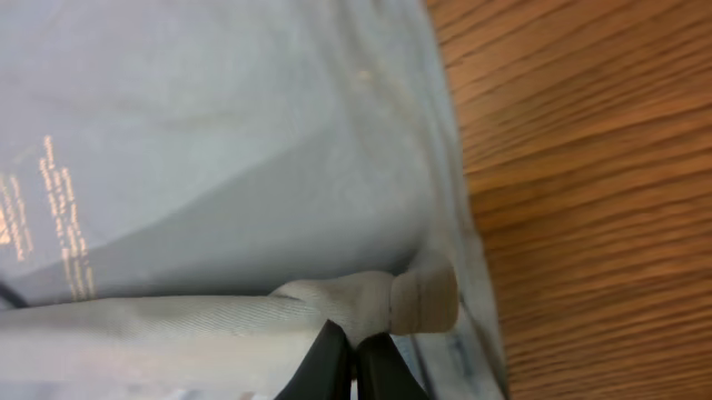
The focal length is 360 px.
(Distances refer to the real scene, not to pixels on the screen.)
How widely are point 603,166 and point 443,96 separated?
7.6cm

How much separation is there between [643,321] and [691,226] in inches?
1.79

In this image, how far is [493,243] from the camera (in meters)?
0.170

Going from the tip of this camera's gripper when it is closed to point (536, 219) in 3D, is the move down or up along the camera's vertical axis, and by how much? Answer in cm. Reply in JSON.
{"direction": "up", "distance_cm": 2.5}

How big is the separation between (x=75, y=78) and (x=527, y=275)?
0.939 ft

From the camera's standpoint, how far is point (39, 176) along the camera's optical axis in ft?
0.784

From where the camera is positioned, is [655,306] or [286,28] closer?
[655,306]

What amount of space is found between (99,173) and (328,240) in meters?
0.156

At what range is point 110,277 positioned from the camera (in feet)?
0.756

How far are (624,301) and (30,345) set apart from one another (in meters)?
0.357

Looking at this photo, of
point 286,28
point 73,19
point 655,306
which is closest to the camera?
point 655,306

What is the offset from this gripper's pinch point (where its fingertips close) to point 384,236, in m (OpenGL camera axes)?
(0.016, 0.016, -0.090)

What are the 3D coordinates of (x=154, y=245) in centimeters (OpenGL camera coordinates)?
(-12.2, -2.9, -22.0)

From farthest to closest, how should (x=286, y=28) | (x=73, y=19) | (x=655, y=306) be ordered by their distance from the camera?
1. (x=73, y=19)
2. (x=286, y=28)
3. (x=655, y=306)

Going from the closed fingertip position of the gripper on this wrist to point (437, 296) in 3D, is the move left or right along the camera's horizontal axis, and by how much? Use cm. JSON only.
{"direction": "right", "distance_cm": 4.1}

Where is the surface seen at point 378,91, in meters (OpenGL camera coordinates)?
(0.013, 0.053, -0.179)

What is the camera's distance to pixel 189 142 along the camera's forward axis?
0.208 metres

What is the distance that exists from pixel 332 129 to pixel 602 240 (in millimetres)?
136

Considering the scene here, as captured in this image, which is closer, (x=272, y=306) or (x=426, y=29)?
(x=426, y=29)

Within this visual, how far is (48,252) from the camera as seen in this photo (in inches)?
9.54

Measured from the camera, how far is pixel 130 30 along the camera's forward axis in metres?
0.212

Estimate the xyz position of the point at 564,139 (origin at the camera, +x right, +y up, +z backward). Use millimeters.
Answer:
(94, 26, -159)

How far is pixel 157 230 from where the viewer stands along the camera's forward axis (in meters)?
0.218

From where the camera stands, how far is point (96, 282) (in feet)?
0.767

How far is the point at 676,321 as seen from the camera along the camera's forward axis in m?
0.154

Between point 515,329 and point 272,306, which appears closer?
point 515,329

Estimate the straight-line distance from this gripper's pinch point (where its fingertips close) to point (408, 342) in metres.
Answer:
0.101
